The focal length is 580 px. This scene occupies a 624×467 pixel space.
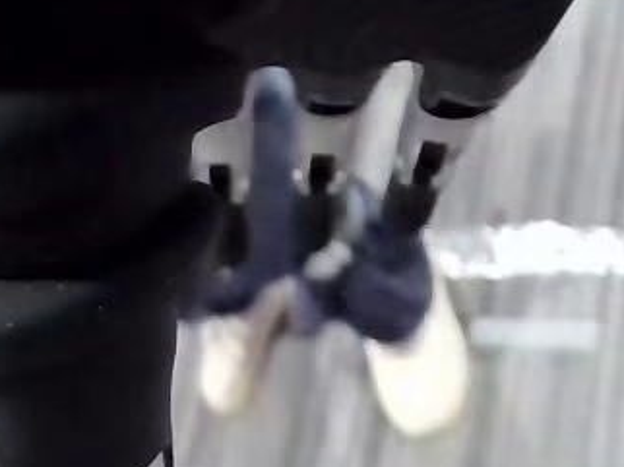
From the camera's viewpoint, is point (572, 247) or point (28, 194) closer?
point (28, 194)

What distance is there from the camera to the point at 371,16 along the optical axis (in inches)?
4.62

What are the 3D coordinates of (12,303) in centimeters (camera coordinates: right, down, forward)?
(-3.8, 0.9, 7.0)

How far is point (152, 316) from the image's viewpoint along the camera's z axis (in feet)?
0.323

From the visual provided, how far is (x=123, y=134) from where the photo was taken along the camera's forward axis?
0.086 meters

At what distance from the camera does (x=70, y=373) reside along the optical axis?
3.87 inches

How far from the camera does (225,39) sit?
9.1cm

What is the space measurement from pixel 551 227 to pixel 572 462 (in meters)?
0.232

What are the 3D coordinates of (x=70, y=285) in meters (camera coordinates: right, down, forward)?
(-0.034, 0.007, 0.079)

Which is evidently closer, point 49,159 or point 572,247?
point 49,159

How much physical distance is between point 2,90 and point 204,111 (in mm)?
29

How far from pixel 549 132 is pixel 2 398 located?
65.4cm

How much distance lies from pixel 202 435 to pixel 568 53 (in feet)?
2.144

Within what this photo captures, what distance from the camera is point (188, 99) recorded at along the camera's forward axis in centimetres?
9.0

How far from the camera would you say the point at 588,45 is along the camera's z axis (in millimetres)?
675

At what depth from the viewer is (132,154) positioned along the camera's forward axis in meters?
0.088

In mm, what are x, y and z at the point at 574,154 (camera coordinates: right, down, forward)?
(266, -78, 637)

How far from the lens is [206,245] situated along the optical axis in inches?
3.25

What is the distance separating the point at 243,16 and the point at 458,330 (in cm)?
59.4
